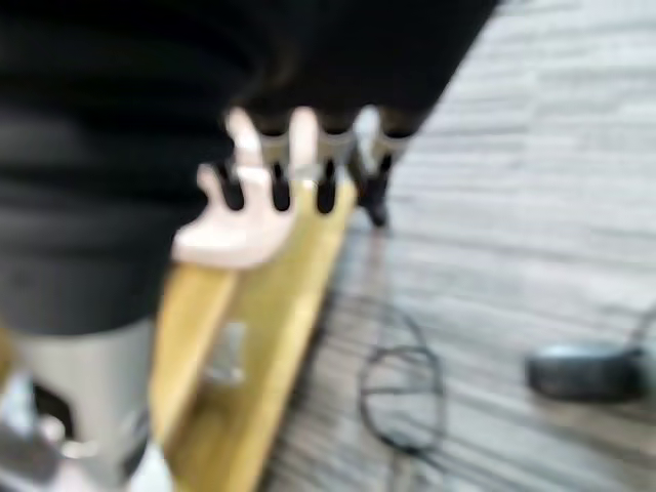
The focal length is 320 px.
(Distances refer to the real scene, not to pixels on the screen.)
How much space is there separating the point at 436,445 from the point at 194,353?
1.218 feet

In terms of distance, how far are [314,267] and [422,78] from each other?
0.432 metres

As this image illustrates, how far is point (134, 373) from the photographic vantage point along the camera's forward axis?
3.42 inches

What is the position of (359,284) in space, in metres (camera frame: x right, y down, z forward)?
(0.084, 0.042, 0.604)

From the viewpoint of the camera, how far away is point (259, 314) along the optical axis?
52.3 centimetres

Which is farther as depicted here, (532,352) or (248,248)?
(532,352)

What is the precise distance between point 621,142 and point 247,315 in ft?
2.145

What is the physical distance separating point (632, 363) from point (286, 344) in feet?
1.462

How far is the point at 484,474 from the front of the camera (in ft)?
1.410

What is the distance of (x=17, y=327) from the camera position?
0.067 m

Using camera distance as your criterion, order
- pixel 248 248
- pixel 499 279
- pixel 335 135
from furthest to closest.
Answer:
pixel 499 279, pixel 248 248, pixel 335 135

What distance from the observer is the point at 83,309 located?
0.227 ft

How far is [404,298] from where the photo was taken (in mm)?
559

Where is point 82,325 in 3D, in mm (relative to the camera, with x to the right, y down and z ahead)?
(-51, 14, 71)

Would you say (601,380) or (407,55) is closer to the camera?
(407,55)

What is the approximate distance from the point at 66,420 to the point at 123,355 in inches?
1.07

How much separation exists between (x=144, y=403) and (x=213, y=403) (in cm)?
44.9

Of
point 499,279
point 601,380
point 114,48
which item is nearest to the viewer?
point 114,48

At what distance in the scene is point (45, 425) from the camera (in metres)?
0.087

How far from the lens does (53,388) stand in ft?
0.259

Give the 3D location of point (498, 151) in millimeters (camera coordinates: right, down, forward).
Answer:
(332, -201, 588)

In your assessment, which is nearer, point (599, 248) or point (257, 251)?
point (257, 251)

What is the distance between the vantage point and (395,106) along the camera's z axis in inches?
3.57
